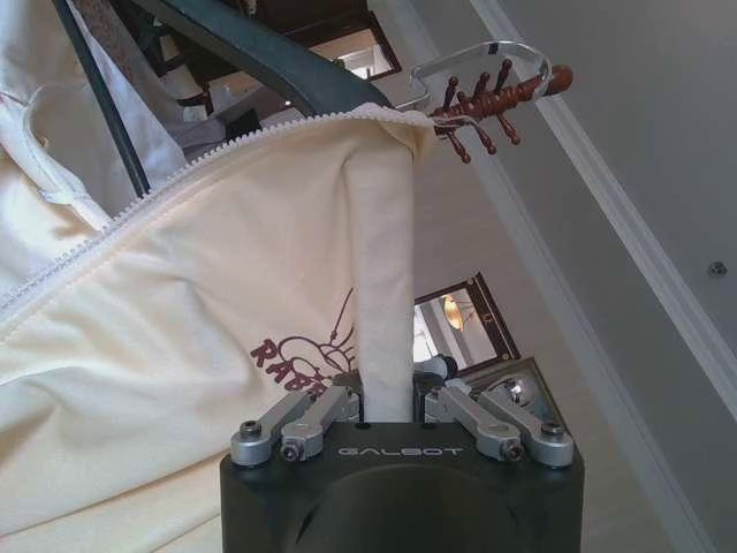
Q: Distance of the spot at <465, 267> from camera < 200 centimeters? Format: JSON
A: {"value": false}
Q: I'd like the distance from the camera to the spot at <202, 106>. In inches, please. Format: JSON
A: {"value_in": 148.7}
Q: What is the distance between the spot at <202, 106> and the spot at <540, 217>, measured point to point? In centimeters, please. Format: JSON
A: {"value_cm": 295.2}
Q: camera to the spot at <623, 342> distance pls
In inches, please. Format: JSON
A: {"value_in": 122.5}
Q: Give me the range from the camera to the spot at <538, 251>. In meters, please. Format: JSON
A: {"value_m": 3.778}
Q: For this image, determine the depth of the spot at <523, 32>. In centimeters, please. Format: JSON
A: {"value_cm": 317.2}
